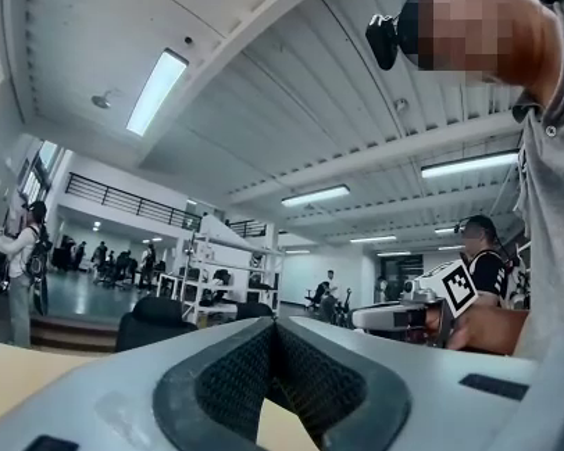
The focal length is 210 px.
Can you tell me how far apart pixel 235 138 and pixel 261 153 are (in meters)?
0.438

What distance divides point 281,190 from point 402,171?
198.0cm

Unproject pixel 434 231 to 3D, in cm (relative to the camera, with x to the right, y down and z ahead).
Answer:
(321.8, 14.4, 395.1)

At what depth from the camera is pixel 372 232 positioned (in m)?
4.438

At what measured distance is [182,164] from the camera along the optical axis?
313.6 cm

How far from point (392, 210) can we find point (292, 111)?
2.875 meters

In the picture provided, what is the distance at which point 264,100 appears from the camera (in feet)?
6.117

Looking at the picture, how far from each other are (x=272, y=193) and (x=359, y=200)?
165.1cm

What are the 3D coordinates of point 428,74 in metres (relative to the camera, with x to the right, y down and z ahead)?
(1.257, -1.256, 1.332)

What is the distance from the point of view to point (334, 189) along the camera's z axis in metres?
2.893

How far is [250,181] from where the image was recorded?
3.588m

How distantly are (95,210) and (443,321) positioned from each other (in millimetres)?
5857

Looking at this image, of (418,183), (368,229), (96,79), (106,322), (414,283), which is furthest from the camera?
(368,229)

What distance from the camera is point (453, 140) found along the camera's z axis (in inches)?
72.04

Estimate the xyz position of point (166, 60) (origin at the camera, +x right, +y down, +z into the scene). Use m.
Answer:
(-0.771, -1.112, 1.059)

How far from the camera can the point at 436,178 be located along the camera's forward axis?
2.841 meters

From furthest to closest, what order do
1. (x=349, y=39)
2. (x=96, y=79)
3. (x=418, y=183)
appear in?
(x=418, y=183) → (x=96, y=79) → (x=349, y=39)

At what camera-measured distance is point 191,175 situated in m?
3.506

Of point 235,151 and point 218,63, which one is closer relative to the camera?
point 218,63

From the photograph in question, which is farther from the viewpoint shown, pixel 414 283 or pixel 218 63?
pixel 218 63

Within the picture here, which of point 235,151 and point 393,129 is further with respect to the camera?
point 235,151

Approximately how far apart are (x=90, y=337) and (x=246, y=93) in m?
3.373

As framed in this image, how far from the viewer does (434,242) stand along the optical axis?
403.9 cm
